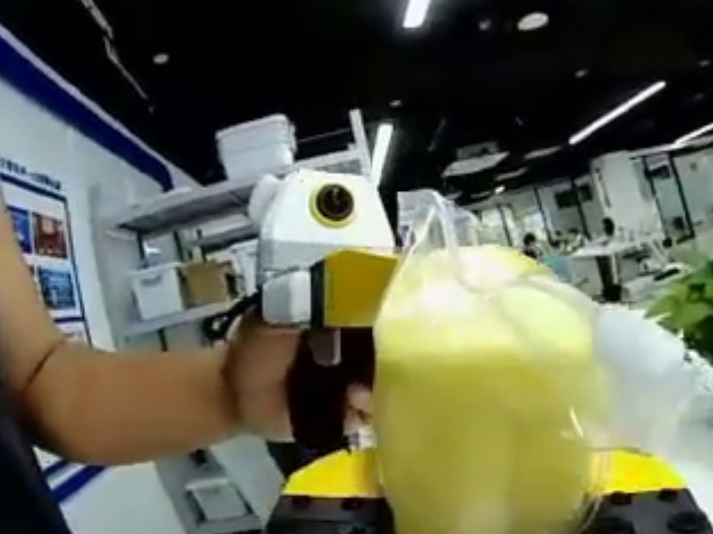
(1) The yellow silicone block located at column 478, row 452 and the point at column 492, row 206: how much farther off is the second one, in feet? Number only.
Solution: 19
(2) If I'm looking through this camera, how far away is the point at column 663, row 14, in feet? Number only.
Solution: 10
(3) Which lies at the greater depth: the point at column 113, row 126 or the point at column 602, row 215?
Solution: point at column 602, row 215
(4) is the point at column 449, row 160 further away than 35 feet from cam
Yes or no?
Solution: No
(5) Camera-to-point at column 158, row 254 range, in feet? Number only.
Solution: 10
